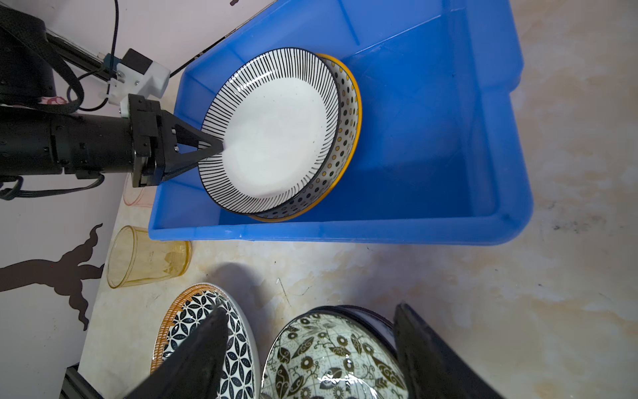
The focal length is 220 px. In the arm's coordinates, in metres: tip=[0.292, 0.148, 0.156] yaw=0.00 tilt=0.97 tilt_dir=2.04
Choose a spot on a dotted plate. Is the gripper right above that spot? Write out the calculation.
Dotted plate: pixel (347, 114)
Where the gripper would land: (391, 295)
Gap right in the picture ~ -0.014 m
Gap up in the picture ~ 0.168 m
Picture right, in the arm's axes = (cos(yaw), sin(yaw)) = (cos(0.00), sin(0.00)) = (1.000, 0.000)
Picture up, in the arm's axes = (-sin(yaw), cos(yaw)) = (0.000, 1.000)
Move = gap right * picture right + gap up * picture up = -0.014 * (1.000, 0.000) + 0.168 * (0.000, 1.000) = (-0.014, 0.168) m
New position = tip + move = (0.292, 0.148) + (-0.014, 0.168) = (0.278, 0.316) m
Distance to move = sqrt((-0.014)**2 + 0.168**2) = 0.169 m
Lined up (within 0.02 m)? 0.169 >= 0.02, so no
